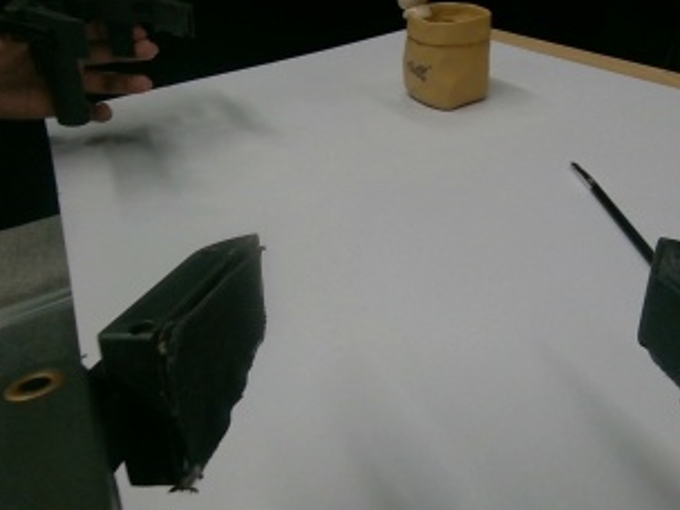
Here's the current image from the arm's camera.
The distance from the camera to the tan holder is 0.416 m.
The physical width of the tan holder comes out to 0.074 m.
